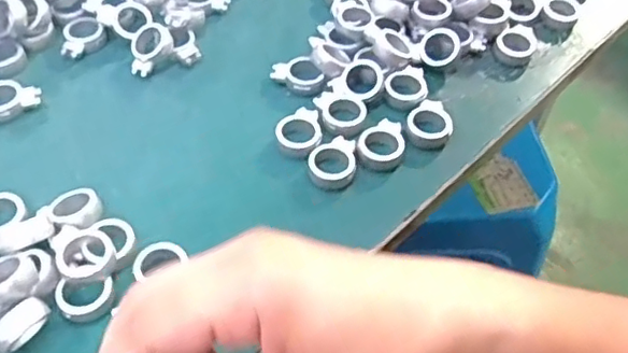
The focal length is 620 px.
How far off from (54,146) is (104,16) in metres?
0.10

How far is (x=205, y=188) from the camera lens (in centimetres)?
34.8

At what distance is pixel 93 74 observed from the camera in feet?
1.29

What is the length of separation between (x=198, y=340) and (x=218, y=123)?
20.5cm

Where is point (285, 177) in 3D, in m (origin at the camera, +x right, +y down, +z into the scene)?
(-0.016, 0.000, 0.350)

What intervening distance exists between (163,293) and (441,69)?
0.27 meters

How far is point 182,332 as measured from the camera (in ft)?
0.61

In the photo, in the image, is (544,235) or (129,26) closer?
(129,26)

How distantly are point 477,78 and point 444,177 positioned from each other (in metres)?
0.08

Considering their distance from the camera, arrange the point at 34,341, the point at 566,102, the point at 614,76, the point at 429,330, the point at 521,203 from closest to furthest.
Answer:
the point at 429,330
the point at 34,341
the point at 521,203
the point at 566,102
the point at 614,76

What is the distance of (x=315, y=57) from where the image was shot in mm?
384

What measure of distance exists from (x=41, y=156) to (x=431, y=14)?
10.35 inches

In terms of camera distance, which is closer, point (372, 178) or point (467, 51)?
point (372, 178)

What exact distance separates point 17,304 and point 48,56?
7.54 inches

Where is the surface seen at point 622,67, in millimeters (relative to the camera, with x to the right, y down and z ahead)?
(720, -255, 1454)

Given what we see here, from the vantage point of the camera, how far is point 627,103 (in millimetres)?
1447

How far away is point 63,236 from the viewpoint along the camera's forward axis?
299mm

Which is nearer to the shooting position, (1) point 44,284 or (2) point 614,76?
(1) point 44,284

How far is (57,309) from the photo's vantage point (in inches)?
11.25

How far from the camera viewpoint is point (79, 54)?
1.311 ft

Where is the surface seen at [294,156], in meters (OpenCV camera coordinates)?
(-0.011, -0.011, 0.351)

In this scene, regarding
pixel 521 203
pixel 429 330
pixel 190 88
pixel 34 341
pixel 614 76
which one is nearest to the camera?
pixel 429 330

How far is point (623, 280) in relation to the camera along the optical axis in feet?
3.57
